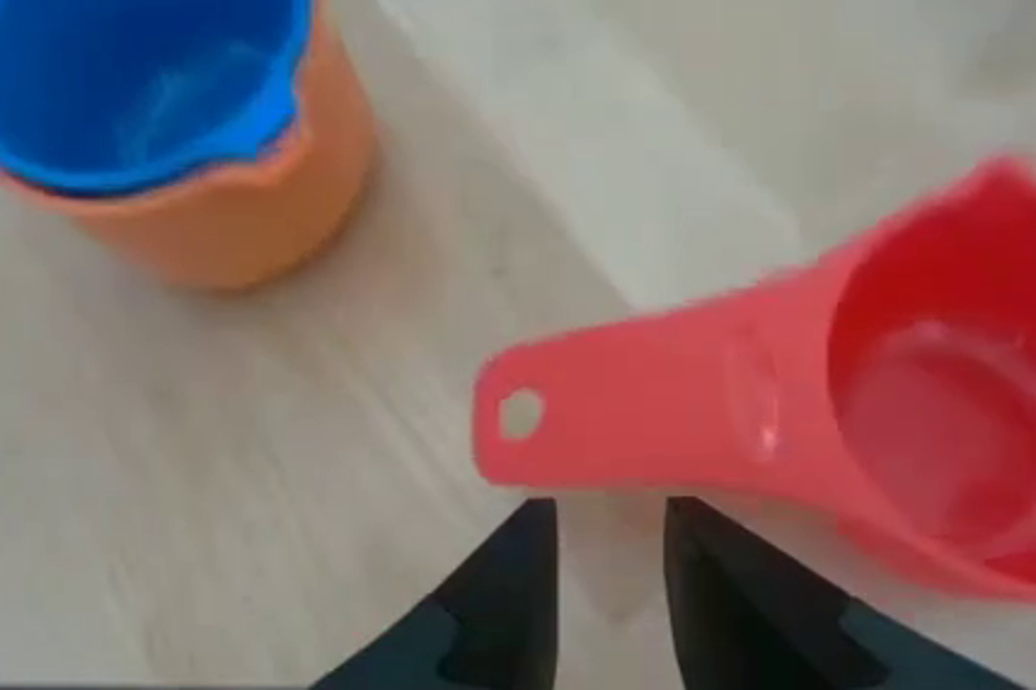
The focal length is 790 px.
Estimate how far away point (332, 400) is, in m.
0.191
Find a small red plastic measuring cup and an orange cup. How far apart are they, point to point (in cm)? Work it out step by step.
Small red plastic measuring cup: at (1003, 386), depth ≈ 16.6 cm
Orange cup: at (240, 221), depth ≈ 16.3 cm
Gap in the image plane ≈ 16.5 cm
Depth gap = 16.6 - 16.3 = 0.3 cm
Total distance = sqrt(gap in the image plane^2 + depth gap^2) = sqrt(16.5^2 + 0.3^2) = 16.5 cm
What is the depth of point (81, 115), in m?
0.182
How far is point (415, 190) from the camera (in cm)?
20.8
